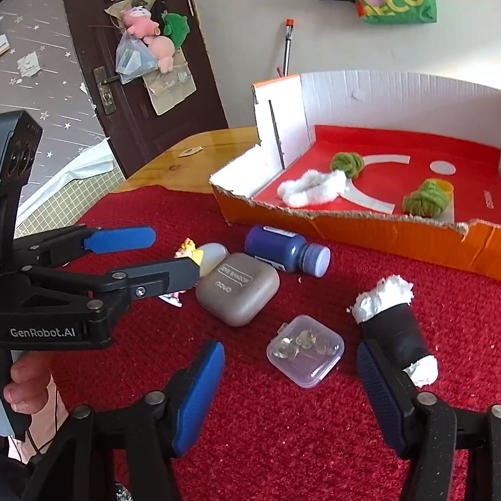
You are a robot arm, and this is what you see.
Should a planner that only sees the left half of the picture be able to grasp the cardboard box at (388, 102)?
No
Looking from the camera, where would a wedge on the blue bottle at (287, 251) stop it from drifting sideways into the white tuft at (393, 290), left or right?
Right
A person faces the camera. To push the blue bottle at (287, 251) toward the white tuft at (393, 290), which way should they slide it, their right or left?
Left
